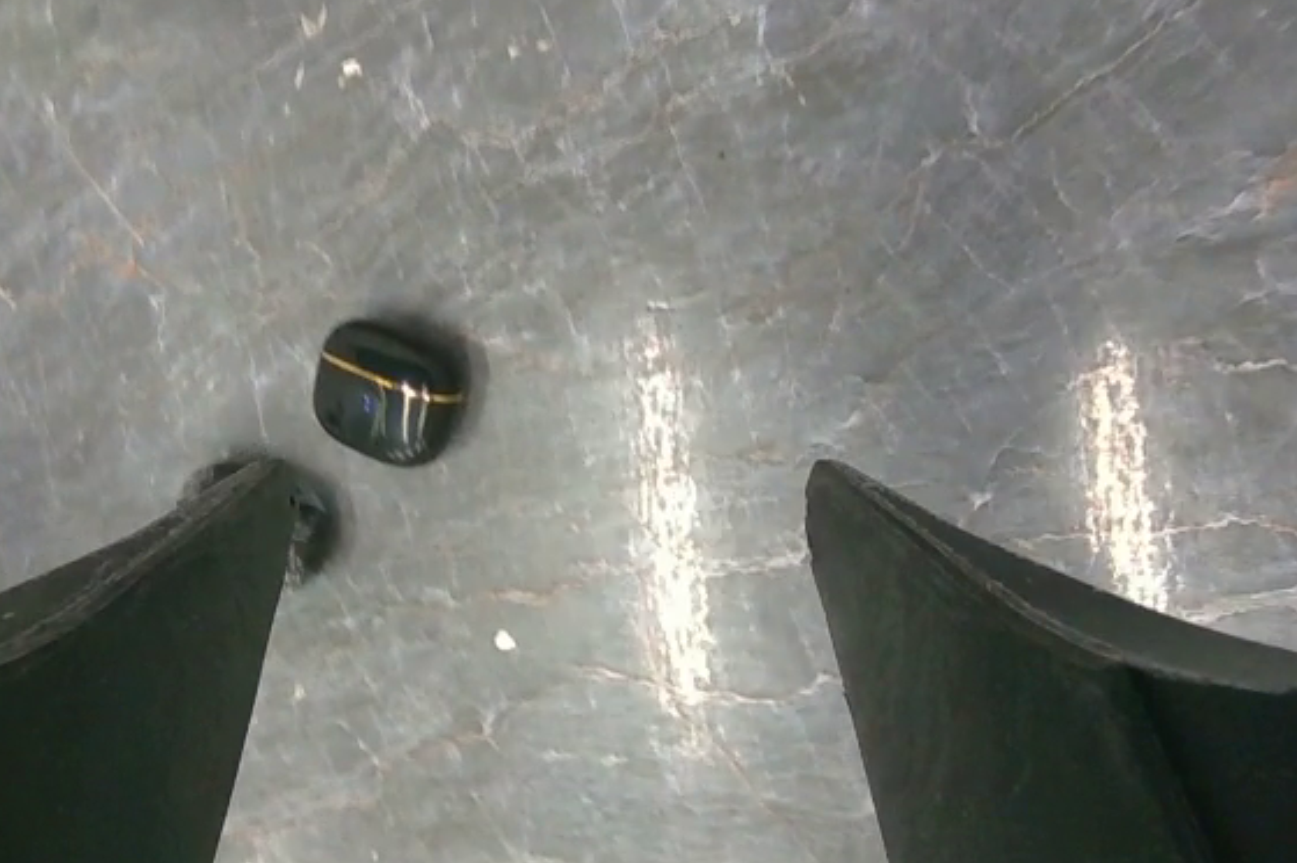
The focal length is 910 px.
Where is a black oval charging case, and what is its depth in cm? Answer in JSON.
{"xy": [390, 397], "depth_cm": 29.0}
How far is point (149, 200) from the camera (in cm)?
36.2
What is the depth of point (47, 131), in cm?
38.6
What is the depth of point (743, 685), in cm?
27.0
